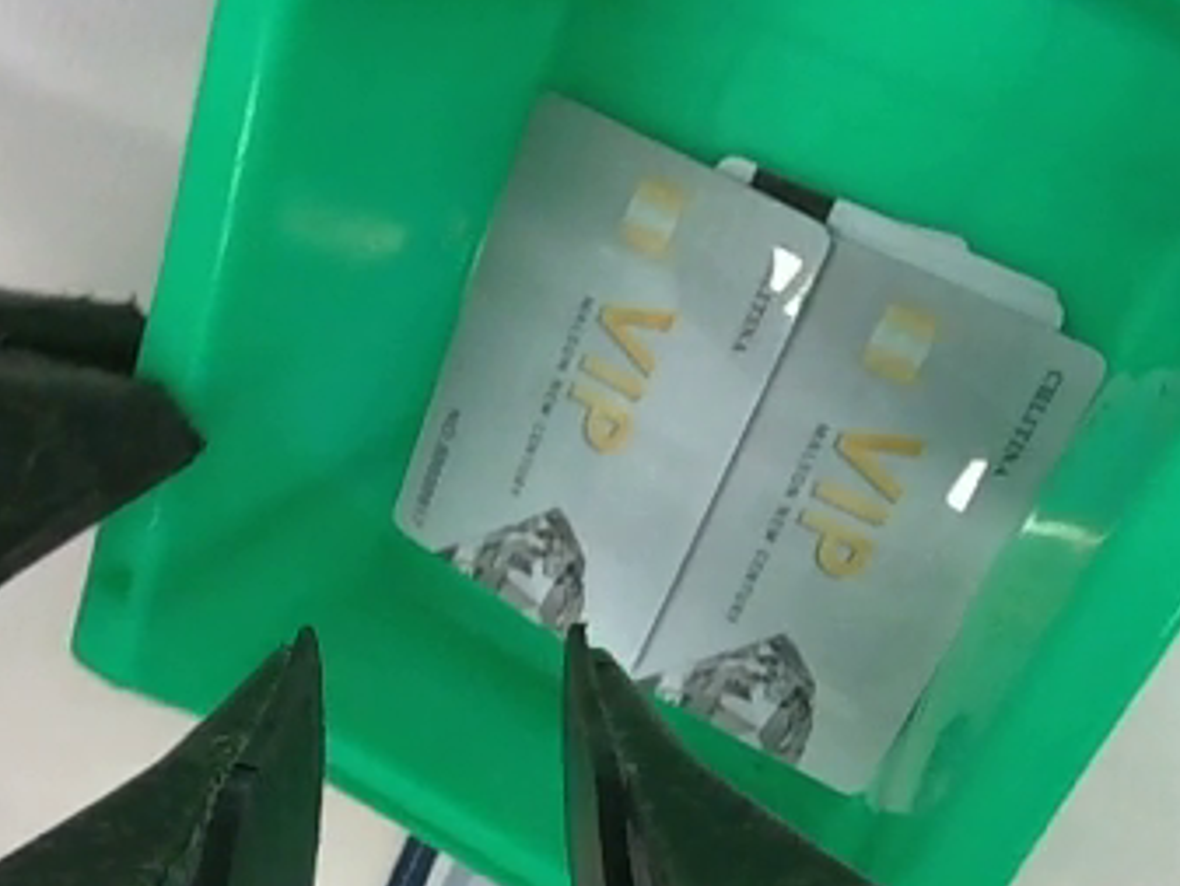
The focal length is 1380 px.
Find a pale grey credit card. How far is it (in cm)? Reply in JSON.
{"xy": [639, 281], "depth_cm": 22.4}
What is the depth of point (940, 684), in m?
0.21
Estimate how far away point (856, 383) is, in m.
0.21
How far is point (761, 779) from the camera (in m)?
0.24
